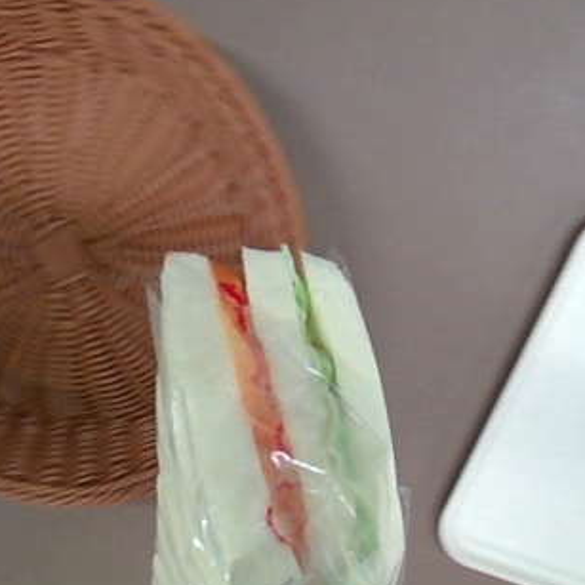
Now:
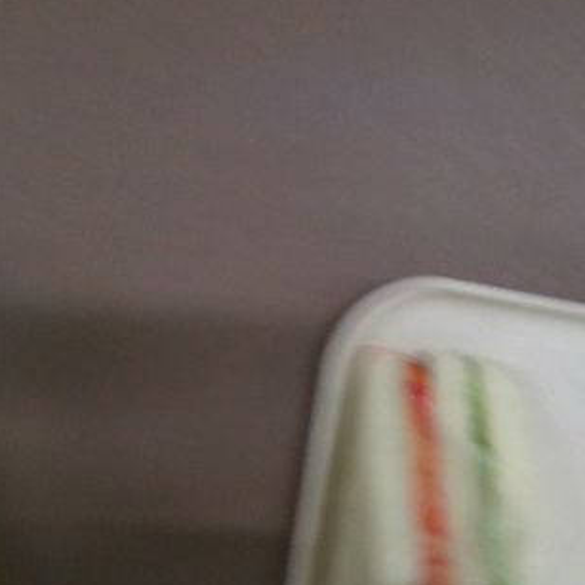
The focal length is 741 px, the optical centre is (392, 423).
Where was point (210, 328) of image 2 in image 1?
[520, 209]
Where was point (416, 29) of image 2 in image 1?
out of view
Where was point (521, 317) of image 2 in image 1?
out of view
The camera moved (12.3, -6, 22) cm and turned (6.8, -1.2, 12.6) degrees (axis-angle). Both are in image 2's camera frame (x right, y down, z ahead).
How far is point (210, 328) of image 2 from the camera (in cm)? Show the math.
Match in image 1: (520, 209)
Lens distortion: small
Corrected for the turn = (520, 209) rotated by (-6.8, 1.2, -12.6) degrees = (493, 277)
Parallax in x = 493 − 210 = 283 px
Pixels from centre = 493 − 392 = 101 px
Depth = (focal length × move right − pixels from centre × move ahead) ÷ parallax = (741 × 12.3 − 101 × 22) ÷ 283 = (9114.3 − 2222) ÷ 283 = 6892.3 ÷ 283 = 24.4 cm
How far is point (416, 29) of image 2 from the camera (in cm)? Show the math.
Match in image 1: out of view, so can't triangulate
Estimated depth ≈ 22.5 cm
